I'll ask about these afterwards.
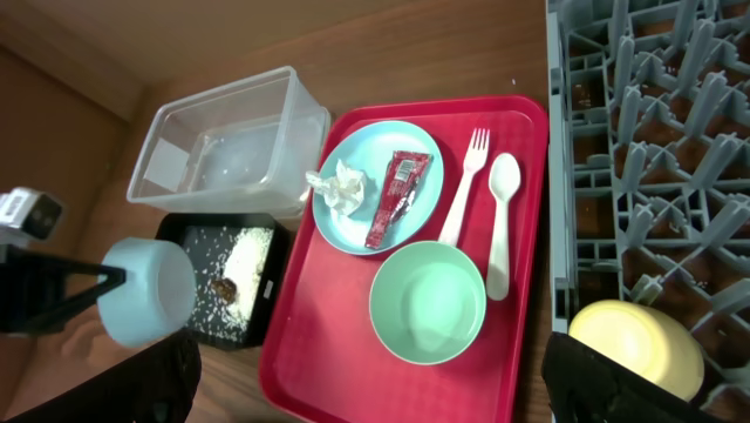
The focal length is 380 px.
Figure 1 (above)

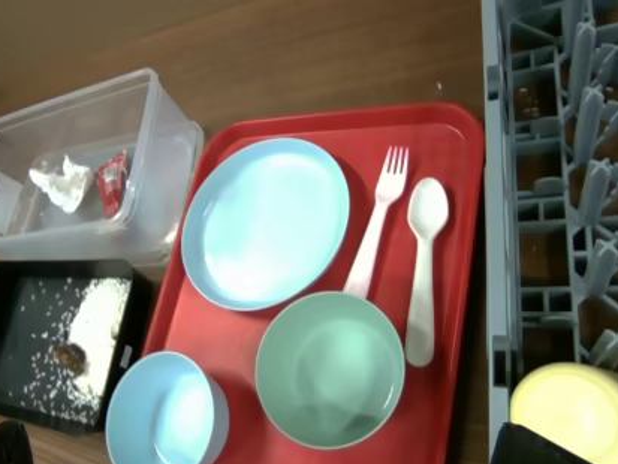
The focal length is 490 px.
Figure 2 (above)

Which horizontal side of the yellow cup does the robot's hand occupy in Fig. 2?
Left.

